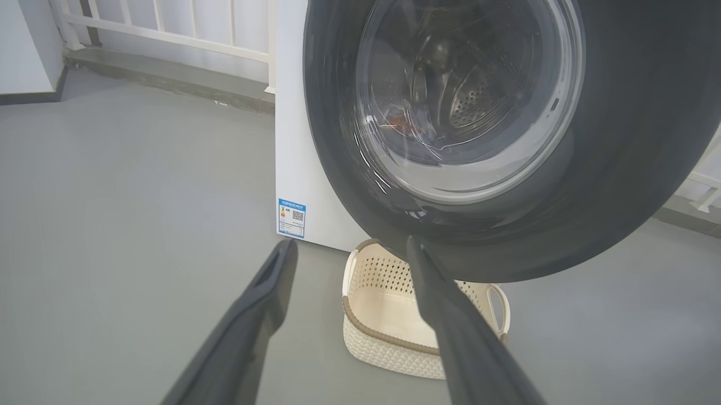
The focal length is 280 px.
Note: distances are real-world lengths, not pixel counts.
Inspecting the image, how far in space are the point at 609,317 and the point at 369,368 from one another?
24.91 inches

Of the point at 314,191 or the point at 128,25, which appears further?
the point at 128,25

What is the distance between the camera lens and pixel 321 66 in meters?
0.397

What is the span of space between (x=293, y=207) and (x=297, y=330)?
246 mm

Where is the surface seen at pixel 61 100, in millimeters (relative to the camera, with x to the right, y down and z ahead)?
(-1172, -379, 1015)

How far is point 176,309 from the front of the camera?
495mm

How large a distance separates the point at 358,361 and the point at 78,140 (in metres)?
1.080

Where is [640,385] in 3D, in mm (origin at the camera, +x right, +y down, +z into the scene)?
(582, 391, 526)

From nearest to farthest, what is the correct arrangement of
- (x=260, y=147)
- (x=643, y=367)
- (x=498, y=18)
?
(x=498, y=18) → (x=643, y=367) → (x=260, y=147)

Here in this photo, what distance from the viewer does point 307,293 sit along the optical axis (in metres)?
0.573

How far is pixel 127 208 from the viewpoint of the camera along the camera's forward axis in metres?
0.657

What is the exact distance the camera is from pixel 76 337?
42.5 cm

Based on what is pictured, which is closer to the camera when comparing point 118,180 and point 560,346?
point 560,346

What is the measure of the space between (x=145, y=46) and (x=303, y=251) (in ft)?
4.516

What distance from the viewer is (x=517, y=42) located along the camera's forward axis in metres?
0.379

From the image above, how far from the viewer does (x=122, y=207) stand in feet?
2.153

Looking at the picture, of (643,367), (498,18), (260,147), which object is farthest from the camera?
(260,147)

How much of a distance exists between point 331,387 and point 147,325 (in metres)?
0.336

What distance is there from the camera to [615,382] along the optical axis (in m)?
0.523

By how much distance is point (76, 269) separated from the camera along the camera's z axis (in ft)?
1.686

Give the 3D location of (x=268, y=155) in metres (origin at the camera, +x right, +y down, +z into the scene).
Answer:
(-0.319, -0.143, 0.966)

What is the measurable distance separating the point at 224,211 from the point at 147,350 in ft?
1.149
